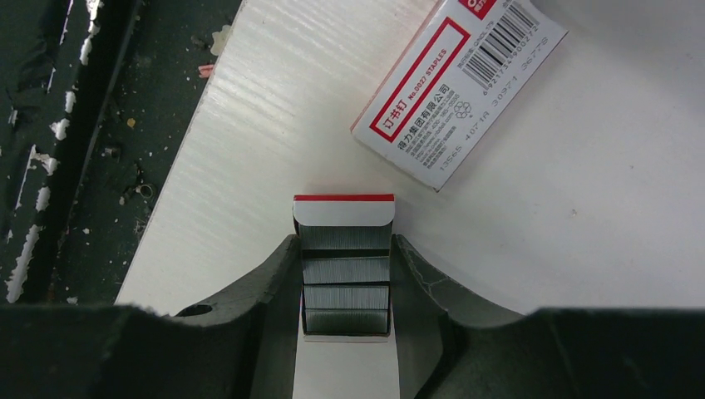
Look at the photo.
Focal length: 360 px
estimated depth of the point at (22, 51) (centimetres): 13
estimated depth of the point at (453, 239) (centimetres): 15
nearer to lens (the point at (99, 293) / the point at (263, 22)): point at (263, 22)
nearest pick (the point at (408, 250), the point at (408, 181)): point at (408, 250)
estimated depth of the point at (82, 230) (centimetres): 18
